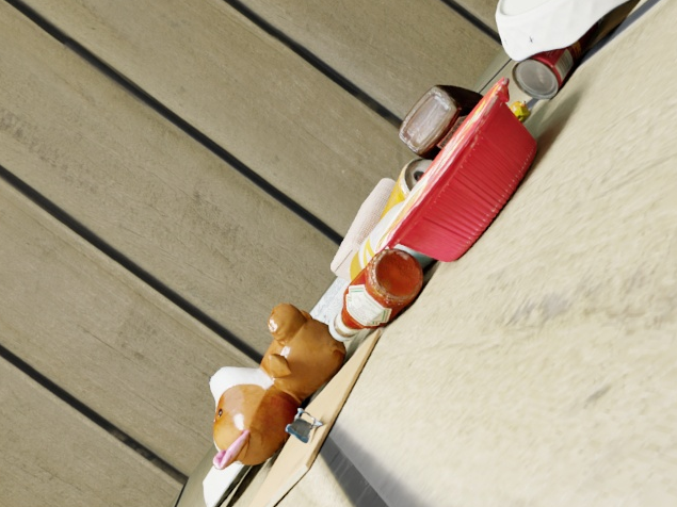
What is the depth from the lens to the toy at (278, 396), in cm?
111.6
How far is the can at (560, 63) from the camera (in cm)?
102.7
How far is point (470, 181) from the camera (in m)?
0.836
